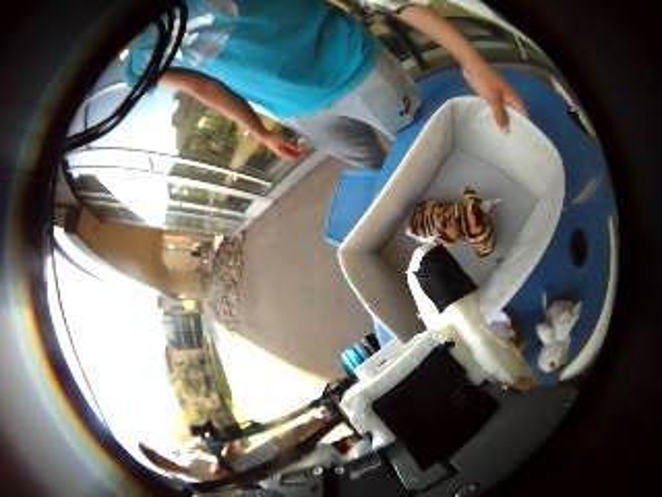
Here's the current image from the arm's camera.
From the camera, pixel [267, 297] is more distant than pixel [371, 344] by 7.1 feet.
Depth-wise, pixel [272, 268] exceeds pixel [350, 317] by 3.9 feet.
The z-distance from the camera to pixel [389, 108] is 0.9 feet.
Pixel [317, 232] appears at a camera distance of 5.8 feet.
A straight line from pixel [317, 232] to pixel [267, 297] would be 5.4 feet long.
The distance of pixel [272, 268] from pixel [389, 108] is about 8.6 feet.
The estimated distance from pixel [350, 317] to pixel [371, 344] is 3.3 feet.
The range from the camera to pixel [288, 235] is 7.3 feet.
